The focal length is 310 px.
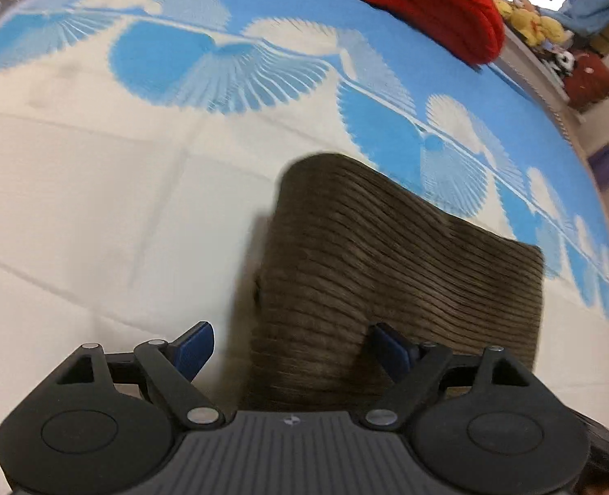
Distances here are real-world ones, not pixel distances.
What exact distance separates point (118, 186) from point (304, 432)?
0.223 m

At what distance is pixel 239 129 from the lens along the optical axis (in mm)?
266

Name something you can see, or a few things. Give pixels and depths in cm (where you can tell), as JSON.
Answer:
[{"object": "brown corduroy pants", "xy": [400, 283]}, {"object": "bed", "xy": [98, 210], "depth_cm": 19.1}]

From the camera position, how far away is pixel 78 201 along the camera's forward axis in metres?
0.186

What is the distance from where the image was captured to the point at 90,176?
197mm

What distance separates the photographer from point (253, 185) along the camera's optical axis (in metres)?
0.250

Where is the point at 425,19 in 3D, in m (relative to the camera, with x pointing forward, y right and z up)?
(0.576, 0.312, 0.585)

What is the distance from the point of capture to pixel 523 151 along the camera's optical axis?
576 mm

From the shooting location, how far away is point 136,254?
0.193 metres

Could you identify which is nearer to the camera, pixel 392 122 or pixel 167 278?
pixel 167 278

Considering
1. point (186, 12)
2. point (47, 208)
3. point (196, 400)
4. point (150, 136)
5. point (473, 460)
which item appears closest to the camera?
point (473, 460)

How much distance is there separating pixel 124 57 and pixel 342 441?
0.381 metres

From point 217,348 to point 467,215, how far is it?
341 mm

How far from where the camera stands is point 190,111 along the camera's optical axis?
254mm

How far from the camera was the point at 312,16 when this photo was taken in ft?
1.365

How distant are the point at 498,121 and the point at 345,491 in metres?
0.772

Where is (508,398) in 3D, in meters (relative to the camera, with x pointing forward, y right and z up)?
(0.061, 0.055, -0.040)

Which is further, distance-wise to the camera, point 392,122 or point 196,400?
point 392,122
